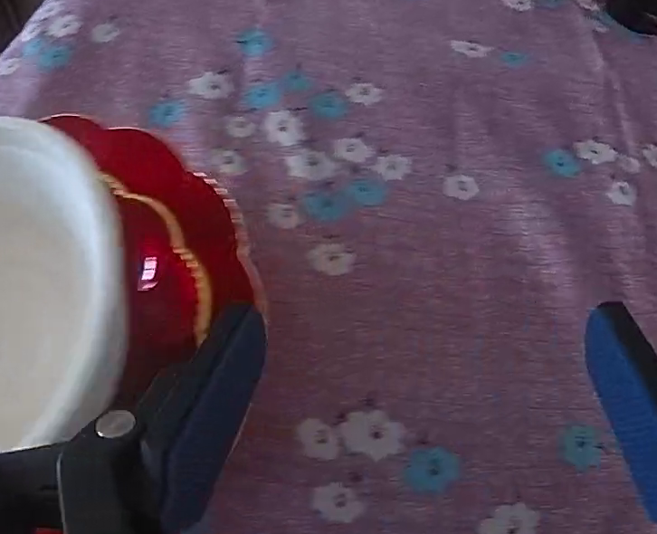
The point at <384, 119> nearer to the lens than the point at <527, 395>?
No
Which of the point at <366, 353> and the point at <431, 168> is the camera farther from?
point at <431, 168>
How far does the floral purple tablecloth seen at <428, 114> lie from the point of view of this shot? [metres] No need to be exact. Digits only.
0.33
Is the point at <268, 14> located more distant from the camera compared to the point at <221, 400>?
Yes
Less than 0.6 meters between the lens and the point at <486, 13>?
Yes
